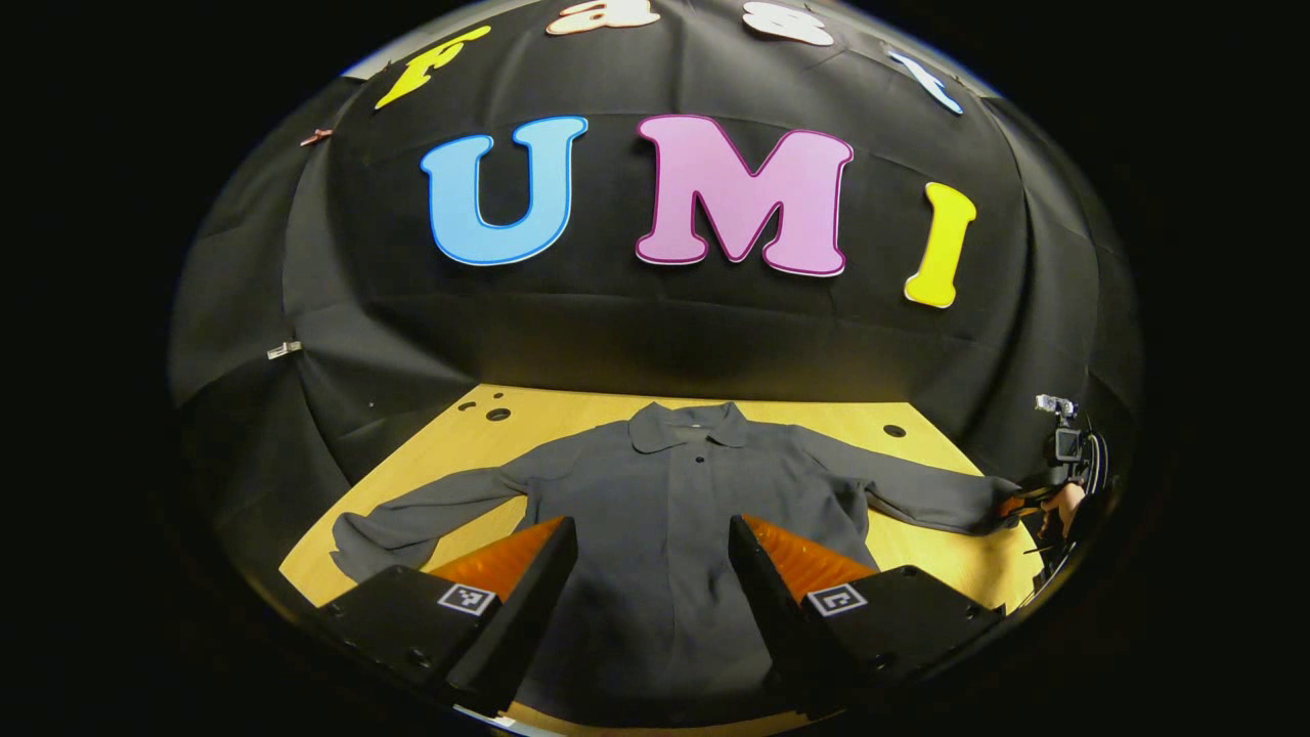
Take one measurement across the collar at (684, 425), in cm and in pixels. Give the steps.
True size ≈ 22.8 cm
Endpoints: (628, 429), (748, 421)
Size in the image = √((748 − 628)² + (429 − 421)²) = 120 px
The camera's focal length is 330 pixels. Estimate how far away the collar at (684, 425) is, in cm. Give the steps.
Depth = focal length × true size ÷ size in the image = 330 × 22.8 ÷ 120 = 62.7 cm
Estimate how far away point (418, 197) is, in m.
0.431
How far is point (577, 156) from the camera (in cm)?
41.0
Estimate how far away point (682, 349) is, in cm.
62.1
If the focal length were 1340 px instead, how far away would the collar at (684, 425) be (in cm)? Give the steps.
Depth = focal length × true size ÷ size in the image = 1340 × 22.8 ÷ 120 = 254.6 cm
